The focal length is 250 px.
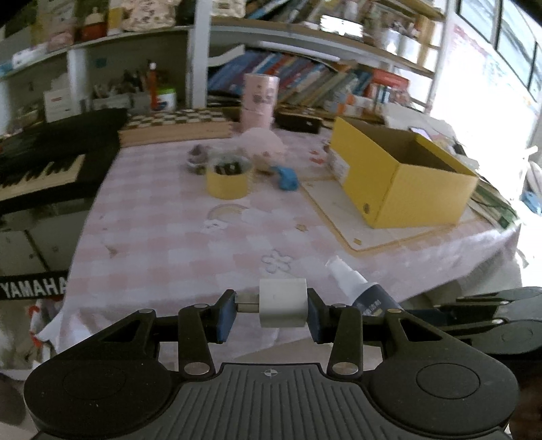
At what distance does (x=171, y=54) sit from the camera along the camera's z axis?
690 millimetres

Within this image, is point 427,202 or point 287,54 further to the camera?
point 287,54

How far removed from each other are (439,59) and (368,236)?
0.976 m

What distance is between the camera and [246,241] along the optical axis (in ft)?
1.070

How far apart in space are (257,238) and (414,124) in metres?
0.760

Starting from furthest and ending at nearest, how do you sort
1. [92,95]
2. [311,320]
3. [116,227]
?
[92,95] > [116,227] > [311,320]

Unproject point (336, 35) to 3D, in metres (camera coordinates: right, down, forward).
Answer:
(0.203, -0.630, 0.606)

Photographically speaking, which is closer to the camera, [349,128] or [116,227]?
[116,227]

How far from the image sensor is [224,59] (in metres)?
0.605

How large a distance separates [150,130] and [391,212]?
0.536 metres

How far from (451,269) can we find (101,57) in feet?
4.233

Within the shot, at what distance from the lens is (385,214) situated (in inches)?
14.26

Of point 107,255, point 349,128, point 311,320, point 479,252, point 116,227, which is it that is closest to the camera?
point 311,320

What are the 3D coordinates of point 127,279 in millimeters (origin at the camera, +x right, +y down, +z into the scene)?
(-166, 52, 255)

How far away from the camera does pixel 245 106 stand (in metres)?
0.582

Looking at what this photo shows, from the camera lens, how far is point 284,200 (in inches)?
16.08

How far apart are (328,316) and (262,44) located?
78.0 centimetres

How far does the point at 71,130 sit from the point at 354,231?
0.732m

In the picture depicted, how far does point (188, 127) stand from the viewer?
1.772 ft

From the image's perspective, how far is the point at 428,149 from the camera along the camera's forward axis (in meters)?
0.484

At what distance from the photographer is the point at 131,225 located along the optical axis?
0.320 m

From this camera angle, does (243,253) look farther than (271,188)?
No

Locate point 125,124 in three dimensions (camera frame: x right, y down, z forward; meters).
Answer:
(-0.373, -0.277, 0.522)
